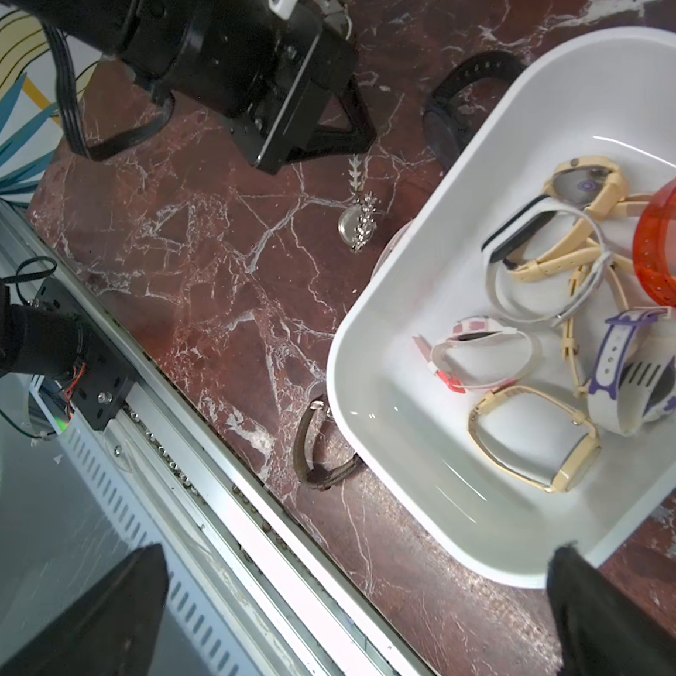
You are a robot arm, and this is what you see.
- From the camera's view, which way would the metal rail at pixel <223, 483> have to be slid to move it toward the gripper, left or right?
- Right.
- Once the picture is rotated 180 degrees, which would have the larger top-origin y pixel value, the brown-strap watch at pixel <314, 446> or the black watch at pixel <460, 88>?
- The black watch.
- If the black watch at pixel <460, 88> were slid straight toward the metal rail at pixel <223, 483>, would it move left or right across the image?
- Left.
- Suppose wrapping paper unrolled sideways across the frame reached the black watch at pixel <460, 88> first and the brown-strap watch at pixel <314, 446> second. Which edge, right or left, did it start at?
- Right.
